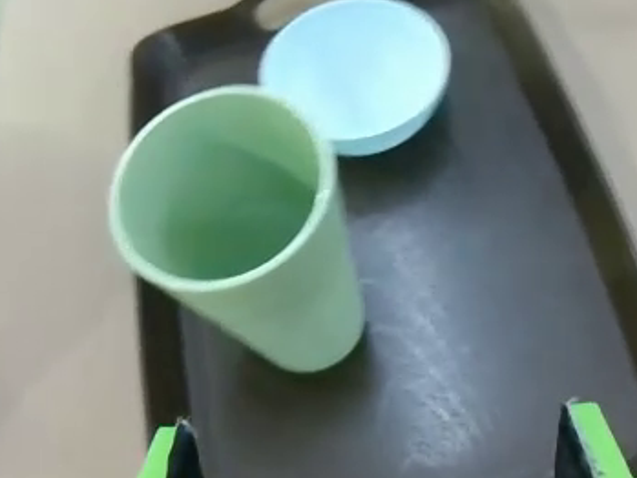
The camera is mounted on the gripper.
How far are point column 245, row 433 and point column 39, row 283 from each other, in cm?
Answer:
Somewhere around 18.5 cm.
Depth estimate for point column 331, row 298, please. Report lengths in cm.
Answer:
Roughly 28.5 cm from the viewpoint.
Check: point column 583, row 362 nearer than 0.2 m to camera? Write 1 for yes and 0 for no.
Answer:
0
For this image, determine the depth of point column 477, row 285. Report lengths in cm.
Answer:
Point column 477, row 285 sits about 37.2 cm away.
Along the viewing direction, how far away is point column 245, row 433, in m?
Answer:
Roughly 0.358 m from the viewpoint.
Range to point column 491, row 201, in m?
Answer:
Roughly 0.394 m from the viewpoint.
